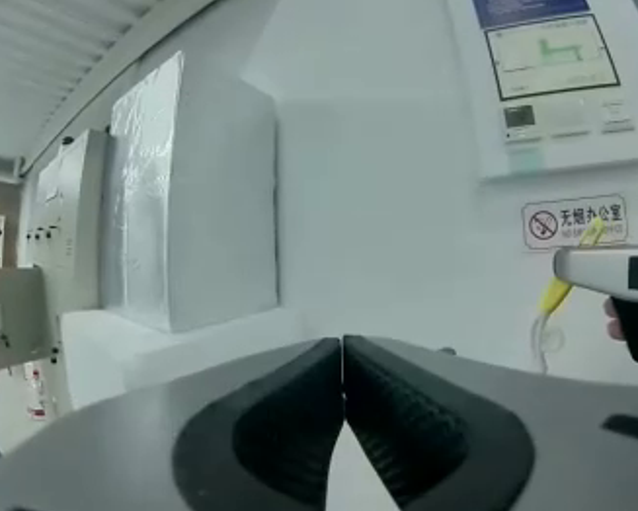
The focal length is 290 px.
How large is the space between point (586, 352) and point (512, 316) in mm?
195

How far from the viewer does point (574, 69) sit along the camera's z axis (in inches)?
17.53

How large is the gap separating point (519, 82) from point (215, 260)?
2.792ft

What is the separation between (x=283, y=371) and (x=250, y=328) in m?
0.673

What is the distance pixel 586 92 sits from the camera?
17.37 inches

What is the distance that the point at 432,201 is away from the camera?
69.3 centimetres

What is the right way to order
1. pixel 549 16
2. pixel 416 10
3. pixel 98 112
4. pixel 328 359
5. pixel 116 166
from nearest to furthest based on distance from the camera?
pixel 328 359 < pixel 549 16 < pixel 416 10 < pixel 116 166 < pixel 98 112

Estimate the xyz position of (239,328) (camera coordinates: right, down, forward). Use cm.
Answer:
(-18.6, 17.5, 69.6)

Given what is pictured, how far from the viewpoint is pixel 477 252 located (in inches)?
25.49

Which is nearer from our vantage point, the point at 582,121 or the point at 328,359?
the point at 328,359

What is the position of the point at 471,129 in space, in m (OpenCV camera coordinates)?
(0.379, -0.299, 0.627)

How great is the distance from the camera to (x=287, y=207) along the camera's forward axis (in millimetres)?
907

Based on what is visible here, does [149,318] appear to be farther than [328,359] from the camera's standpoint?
Yes

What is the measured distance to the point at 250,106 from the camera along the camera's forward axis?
797 mm

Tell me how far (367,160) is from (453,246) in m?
0.323

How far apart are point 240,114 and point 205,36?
2.812ft

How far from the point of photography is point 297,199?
2.913 ft

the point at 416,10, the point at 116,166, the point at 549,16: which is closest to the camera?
the point at 549,16

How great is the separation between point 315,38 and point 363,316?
3.023 ft

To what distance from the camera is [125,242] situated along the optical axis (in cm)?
72.1

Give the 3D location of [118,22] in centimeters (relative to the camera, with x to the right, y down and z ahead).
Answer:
(-138.8, -145.8, 135.8)

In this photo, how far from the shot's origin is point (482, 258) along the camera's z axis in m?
0.641

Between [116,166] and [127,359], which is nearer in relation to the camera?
[127,359]
